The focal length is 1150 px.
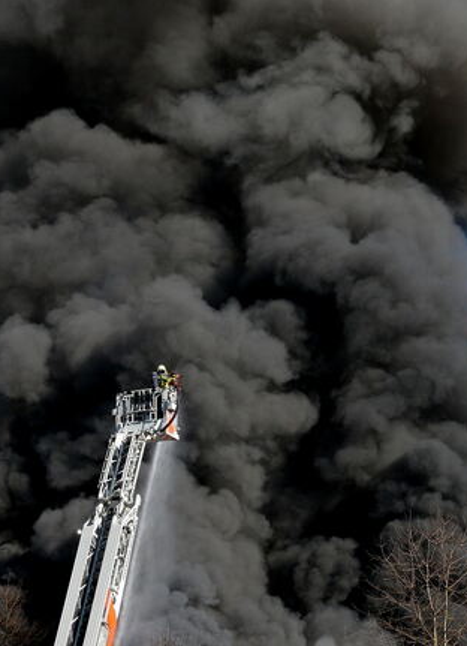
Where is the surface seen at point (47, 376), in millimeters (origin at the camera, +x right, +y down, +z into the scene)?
(-5670, 1638, 34768)

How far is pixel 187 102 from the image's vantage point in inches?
1594

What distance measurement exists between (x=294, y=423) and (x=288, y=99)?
10.8 metres

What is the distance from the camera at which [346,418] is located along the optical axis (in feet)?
115

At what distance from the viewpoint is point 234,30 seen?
41636 mm

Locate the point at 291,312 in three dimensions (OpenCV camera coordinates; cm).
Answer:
(180, -33, 3616)

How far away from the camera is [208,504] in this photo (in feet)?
107

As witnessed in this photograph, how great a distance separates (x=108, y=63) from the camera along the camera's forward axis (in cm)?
4260

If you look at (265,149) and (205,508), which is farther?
(265,149)

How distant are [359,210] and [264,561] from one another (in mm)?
11806

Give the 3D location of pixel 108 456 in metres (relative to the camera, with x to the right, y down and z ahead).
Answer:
(-2.32, 2.47, 21.26)

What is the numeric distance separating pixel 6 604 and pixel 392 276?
580 inches

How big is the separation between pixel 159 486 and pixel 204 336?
16.0 ft

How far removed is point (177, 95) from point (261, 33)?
371 cm

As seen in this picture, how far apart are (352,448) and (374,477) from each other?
1.09 m

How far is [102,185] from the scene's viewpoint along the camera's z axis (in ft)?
130

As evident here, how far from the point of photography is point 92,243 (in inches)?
1494

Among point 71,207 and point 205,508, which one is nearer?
point 205,508

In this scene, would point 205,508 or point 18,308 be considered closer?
point 205,508

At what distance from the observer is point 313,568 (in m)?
34.7

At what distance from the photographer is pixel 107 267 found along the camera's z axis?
37343mm
